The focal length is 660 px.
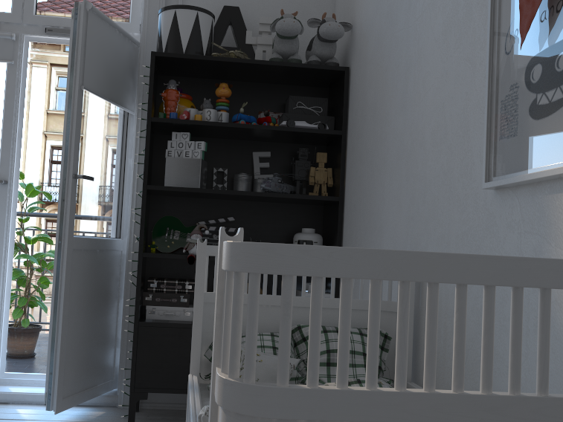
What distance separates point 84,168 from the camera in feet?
9.63

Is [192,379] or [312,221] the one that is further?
[312,221]

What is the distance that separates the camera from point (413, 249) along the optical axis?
2.11 meters

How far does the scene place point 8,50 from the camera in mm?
3335

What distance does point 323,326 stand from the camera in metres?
1.99

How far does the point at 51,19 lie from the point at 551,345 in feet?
9.77

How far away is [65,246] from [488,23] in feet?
6.39

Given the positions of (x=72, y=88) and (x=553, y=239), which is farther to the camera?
(x=72, y=88)

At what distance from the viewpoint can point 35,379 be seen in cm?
331

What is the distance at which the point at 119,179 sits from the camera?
3.29m

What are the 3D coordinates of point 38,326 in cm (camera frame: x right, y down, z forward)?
(-163, 78, 433)

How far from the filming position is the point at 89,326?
3018mm

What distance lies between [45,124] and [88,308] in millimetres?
23661

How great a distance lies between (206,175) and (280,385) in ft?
8.08

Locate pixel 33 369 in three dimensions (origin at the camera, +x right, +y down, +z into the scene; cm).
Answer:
(-147, 94, 384)

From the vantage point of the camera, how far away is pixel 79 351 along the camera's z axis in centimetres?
293

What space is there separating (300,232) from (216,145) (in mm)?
608

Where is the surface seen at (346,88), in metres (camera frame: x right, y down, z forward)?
(0.30, -0.56, 3.07)

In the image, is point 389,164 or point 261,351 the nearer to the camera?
point 261,351

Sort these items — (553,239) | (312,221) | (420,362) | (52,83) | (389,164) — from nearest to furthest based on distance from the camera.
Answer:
(553,239)
(420,362)
(389,164)
(312,221)
(52,83)

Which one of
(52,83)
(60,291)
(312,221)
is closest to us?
(60,291)

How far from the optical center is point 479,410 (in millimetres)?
695

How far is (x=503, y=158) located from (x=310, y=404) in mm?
1009
